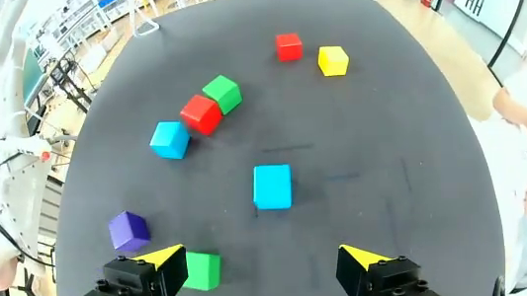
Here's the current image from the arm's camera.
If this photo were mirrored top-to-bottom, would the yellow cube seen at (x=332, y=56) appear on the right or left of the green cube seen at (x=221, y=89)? Right
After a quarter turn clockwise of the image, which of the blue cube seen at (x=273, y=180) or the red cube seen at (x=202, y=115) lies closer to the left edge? The blue cube
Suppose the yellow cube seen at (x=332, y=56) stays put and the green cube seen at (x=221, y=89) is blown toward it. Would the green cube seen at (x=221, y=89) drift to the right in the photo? Yes
